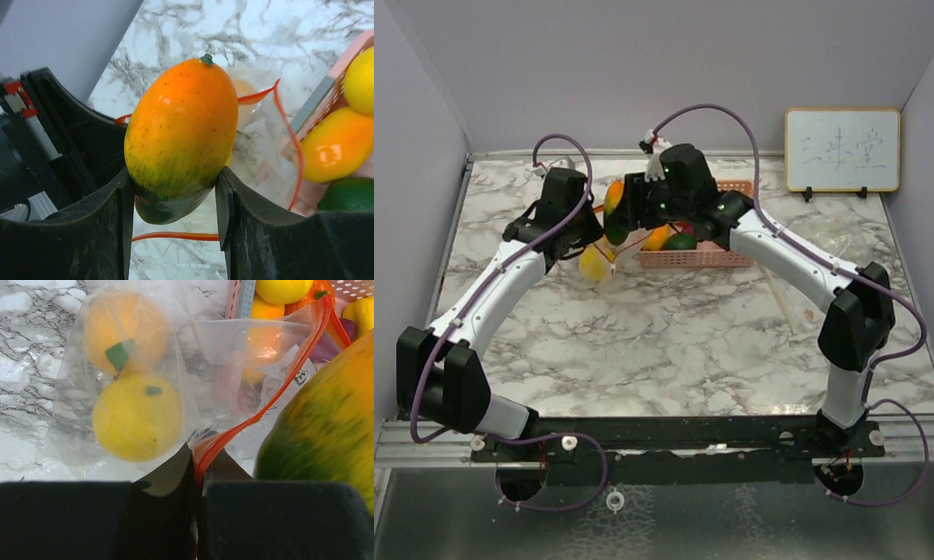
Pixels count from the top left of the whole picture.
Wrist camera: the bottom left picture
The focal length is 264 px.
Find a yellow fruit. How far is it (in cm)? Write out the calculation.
Pixel: (137, 416)
Edges: (92, 417), (182, 417)
Apparent span = 182 - 92 = 90 px
Actual span ≈ 7.5 cm
Depth = focal length * actual span / apparent span = 264 * 7.5 / 90 = 22.0 cm
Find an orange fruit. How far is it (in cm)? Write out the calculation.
Pixel: (124, 325)
Edges: (126, 291), (126, 371)
Apparent span = 371 - 291 = 80 px
Actual span ≈ 7.0 cm
Depth = focal length * actual span / apparent span = 264 * 7.0 / 80 = 23.1 cm
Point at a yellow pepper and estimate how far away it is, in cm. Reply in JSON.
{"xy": [365, 309], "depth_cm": 36.9}
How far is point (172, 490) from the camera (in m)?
0.07
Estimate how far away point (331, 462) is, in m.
0.09
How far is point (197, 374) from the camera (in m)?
0.30
